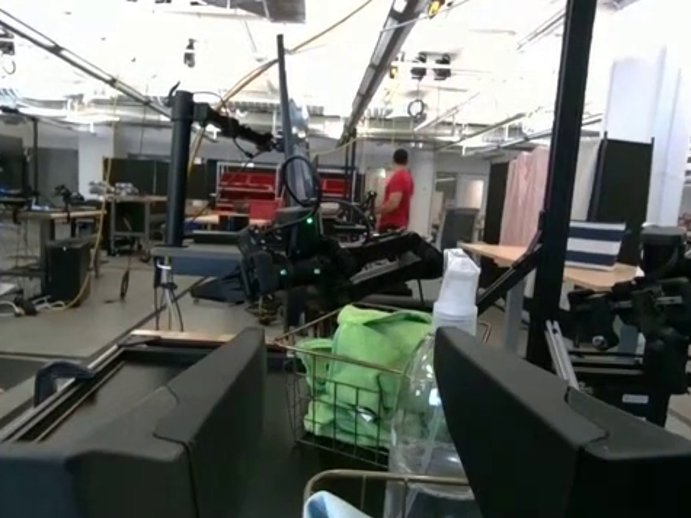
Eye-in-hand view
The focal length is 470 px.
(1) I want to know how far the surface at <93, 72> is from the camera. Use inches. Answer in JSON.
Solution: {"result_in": 203.4}
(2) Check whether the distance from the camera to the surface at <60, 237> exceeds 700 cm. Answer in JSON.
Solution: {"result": false}
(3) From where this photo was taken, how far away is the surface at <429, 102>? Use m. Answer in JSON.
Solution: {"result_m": 5.657}
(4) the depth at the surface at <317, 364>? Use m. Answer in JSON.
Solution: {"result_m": 0.545}
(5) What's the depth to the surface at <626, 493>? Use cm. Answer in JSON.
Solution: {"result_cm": 5.2}
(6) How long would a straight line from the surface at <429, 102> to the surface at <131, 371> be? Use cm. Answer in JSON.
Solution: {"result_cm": 548.0}
